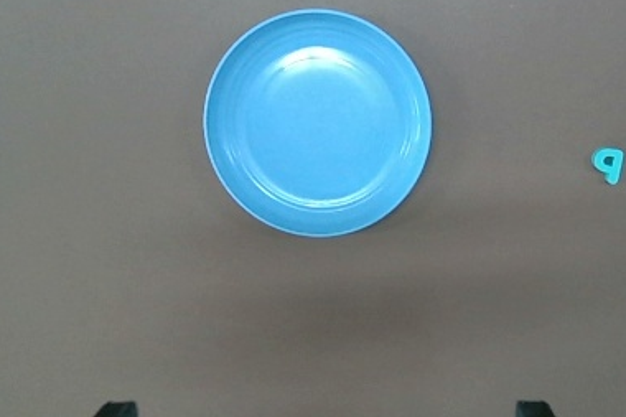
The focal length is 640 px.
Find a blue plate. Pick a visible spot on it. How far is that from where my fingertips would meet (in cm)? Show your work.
Where the fingertips would meet: pixel (329, 415), depth ≈ 16.4 cm
Blue plate: pixel (317, 124), depth ≈ 57.2 cm
Forward = object depth − fingertip depth = 57.2 − 16.4 = 40.8 cm
Right of the fingertips ≈ -3.6 cm
Down from the fingertips ≈ -10.6 cm
Distance = √(forward² + right² + down²) = √(40.8² + (-3.6)² + (-10.6)²) = 42.3 cm
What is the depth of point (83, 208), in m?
0.595
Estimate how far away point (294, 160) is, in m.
0.577
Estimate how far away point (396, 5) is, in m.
0.558
